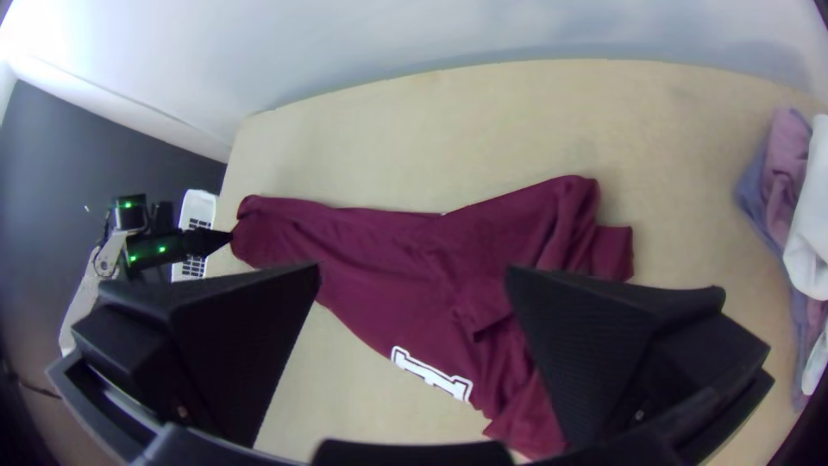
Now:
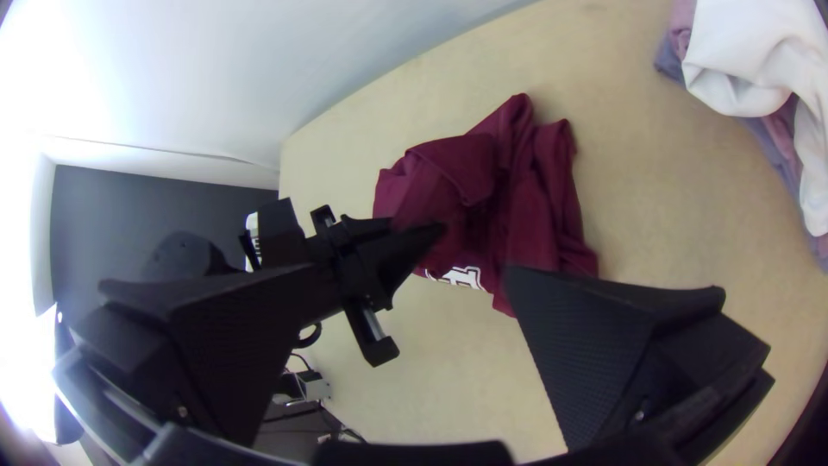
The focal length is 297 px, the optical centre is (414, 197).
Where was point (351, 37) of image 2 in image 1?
[361, 18]
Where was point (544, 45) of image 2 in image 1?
[618, 117]
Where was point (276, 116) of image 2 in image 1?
[239, 89]
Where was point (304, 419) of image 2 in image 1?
hidden
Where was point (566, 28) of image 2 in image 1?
[647, 106]
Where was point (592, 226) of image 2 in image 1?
hidden
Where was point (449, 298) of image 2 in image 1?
[416, 391]
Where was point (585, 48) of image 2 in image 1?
[665, 141]
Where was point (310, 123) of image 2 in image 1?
[276, 108]
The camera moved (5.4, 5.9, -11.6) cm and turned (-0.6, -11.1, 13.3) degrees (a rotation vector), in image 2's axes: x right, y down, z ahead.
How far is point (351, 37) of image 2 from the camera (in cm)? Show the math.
Same point in image 1: (361, 18)
Lens distortion: too large to triangulate
Estimated depth: about 45.7 cm
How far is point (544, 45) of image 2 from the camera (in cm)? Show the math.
Same point in image 1: (618, 117)
Lens distortion: too large to triangulate
Estimated depth: about 30.3 cm
